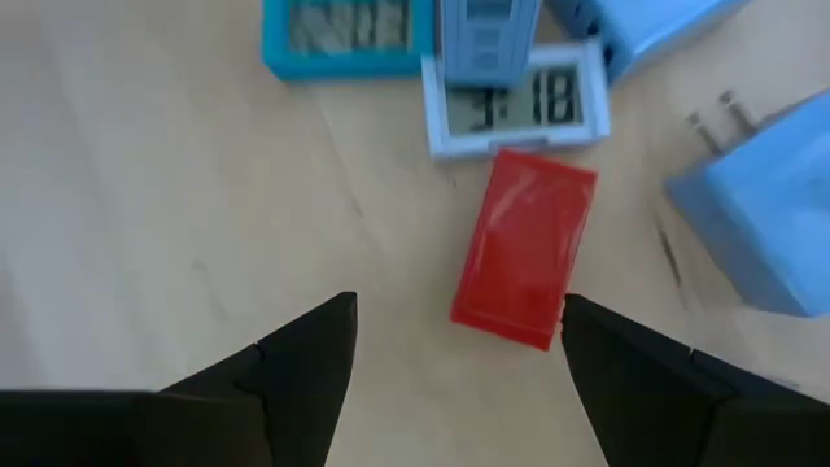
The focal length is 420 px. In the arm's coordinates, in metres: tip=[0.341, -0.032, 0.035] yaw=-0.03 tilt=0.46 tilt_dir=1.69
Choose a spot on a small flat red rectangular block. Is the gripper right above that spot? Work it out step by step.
Small flat red rectangular block: at (524, 249)
Going straight down, the gripper lands at: (456, 305)
Offset right in the picture: about 0.021 m
Offset up in the picture: about 0.018 m
Picture right, in the arm's axes = (cos(yaw), sin(yaw)) = (cos(-0.03), sin(-0.03)) = (1.000, -0.030)
Picture up, in the arm's axes = (-sin(yaw), cos(yaw)) = (0.030, 1.000)
Move = offset right * picture right + offset up * picture up = 0.021 * (1.000, -0.030) + 0.018 * (0.030, 1.000) = (0.022, 0.017) m
New position = tip + move = (0.341, -0.032) + (0.022, 0.017) = (0.363, -0.015) m
Distance to move = sqrt(0.022^2 + 0.017^2) = 0.028 m
Lined up (within 0.02 m)? 0.028 >= 0.02, so no
